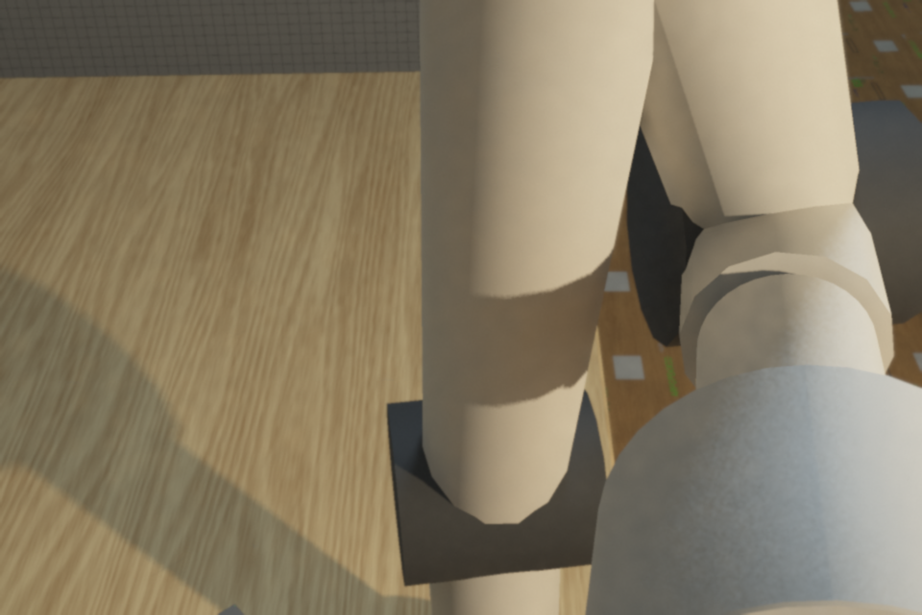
For pixel x=666, y=280 and pixel x=896, y=369, which is farther from the camera?
A) pixel x=666, y=280 B) pixel x=896, y=369
B) pixel x=896, y=369
Please tell me whether pixel x=259, y=424 or pixel x=180, y=35 is farther from the camera.
A) pixel x=180, y=35 B) pixel x=259, y=424
A) pixel x=180, y=35
Is pixel x=563, y=600 less than 0.8 m out from the lens?
A) No B) Yes
B) Yes
How far apart are pixel x=666, y=280 and pixel x=534, y=586 in real space, point to point?
A) 0.48 m B) 0.15 m C) 0.27 m D) 0.09 m
B) 0.15 m
